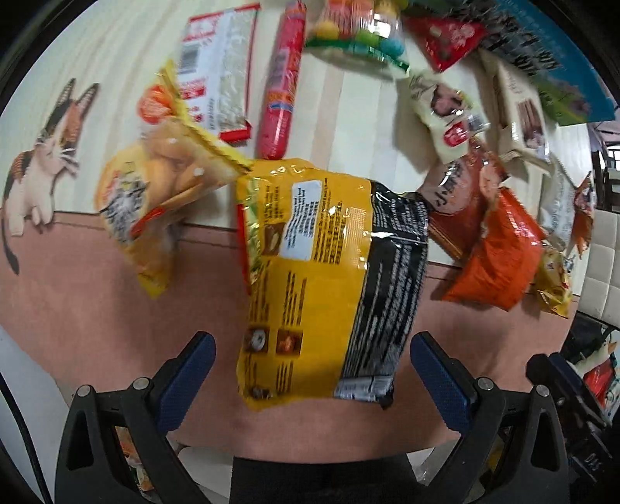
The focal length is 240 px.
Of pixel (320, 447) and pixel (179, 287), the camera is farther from pixel (320, 447).
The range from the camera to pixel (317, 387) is 13.9 centimetres.
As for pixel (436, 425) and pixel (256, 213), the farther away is pixel (436, 425).
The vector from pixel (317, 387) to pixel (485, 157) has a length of 20.7 centimetres.
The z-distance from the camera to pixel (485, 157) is 13.3 centimetres.
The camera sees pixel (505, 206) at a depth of 12.4 centimetres.
